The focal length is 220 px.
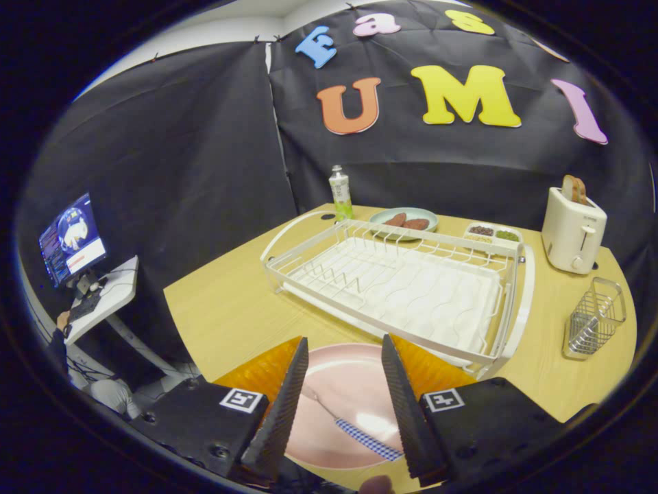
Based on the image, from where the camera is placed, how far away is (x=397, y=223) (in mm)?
649

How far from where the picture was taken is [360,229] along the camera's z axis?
2.122 feet

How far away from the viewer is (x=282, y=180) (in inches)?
41.21

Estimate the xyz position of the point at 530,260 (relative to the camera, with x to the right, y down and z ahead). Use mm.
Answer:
(218, 15, 165)

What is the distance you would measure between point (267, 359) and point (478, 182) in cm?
78.4

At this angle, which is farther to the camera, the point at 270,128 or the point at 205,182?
the point at 270,128

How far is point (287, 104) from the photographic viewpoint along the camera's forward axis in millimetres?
882

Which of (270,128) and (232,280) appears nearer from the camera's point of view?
(232,280)

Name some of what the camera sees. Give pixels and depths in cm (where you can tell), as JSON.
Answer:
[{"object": "rack", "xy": [395, 288], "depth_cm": 35.3}, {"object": "basket", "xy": [593, 318]}, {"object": "plate", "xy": [347, 384], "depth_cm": 19.9}, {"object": "worktop", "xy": [225, 309], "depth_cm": 38.0}, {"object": "spoon", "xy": [354, 431]}]

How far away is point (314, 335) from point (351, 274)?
0.523 ft

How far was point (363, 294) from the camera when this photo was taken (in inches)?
13.70

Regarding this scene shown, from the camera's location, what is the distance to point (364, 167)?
2.745 feet

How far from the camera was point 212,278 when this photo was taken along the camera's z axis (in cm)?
49.9

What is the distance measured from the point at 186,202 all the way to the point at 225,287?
0.520 m

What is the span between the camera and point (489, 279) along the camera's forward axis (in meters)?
0.328

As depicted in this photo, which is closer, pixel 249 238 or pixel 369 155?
pixel 369 155

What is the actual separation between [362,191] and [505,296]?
0.736m

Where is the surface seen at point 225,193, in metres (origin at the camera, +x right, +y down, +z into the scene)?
(-0.445, -0.262, 0.840)
